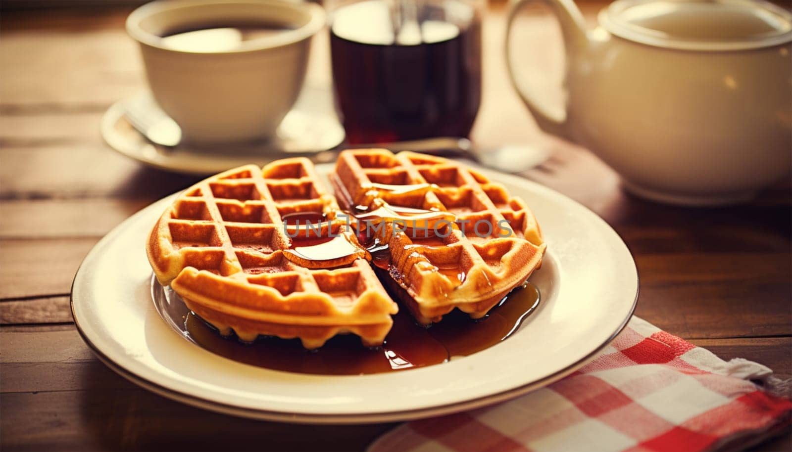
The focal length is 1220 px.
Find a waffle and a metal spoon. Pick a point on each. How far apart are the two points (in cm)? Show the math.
Waffle: pixel (268, 260), depth ≈ 57.4 cm
Metal spoon: pixel (153, 122), depth ≈ 80.1 cm
Gap across the image ≈ 13.0 cm
Depth gap = 80.1 − 57.4 = 22.7 cm
Total distance = √(gap across the image² + depth gap²) = √(13.0² + 22.7²) = 26.2 cm
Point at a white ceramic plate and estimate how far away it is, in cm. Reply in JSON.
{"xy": [451, 387], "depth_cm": 48.9}
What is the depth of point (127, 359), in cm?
50.1
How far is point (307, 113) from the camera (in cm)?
83.9
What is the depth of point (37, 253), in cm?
67.2
